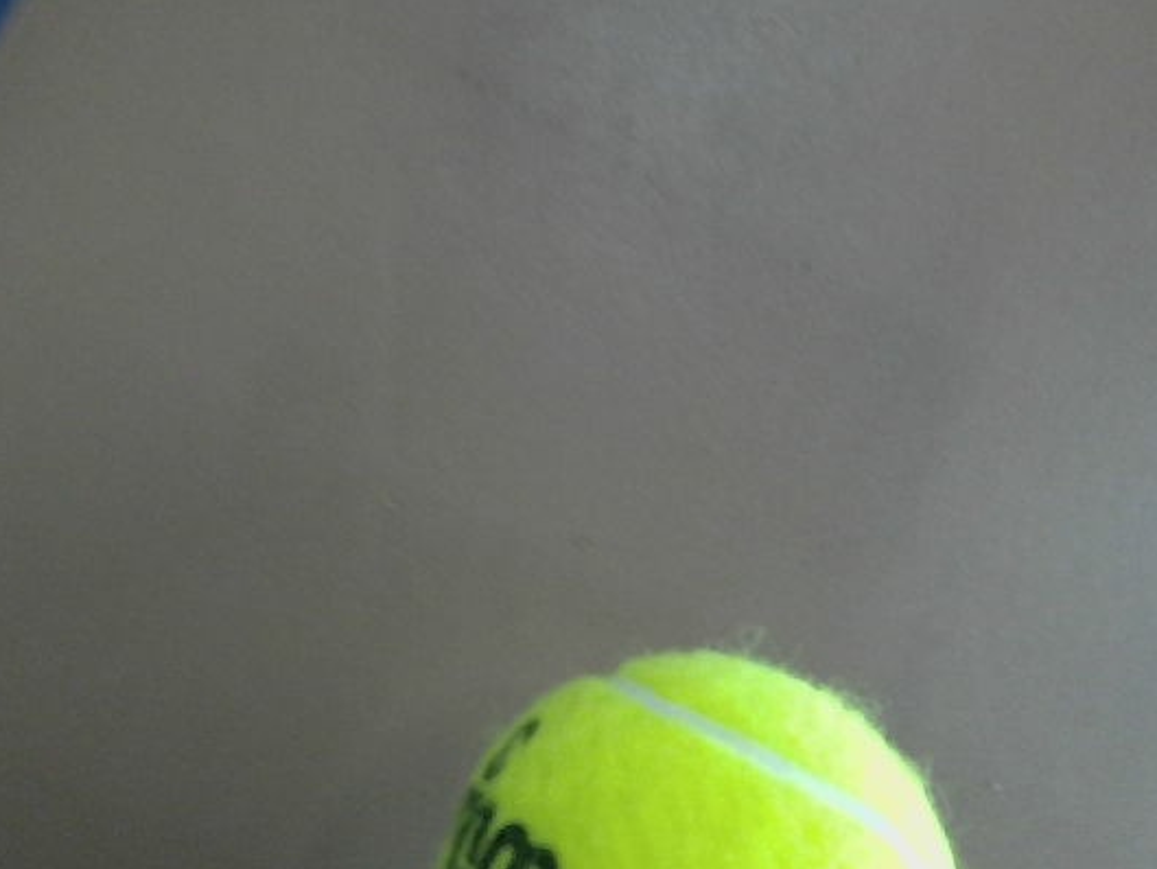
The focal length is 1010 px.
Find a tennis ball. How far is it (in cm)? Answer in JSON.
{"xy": [703, 786], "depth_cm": 12.5}
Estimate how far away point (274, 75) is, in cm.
21.2
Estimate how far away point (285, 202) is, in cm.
21.1
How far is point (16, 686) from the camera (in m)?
0.20
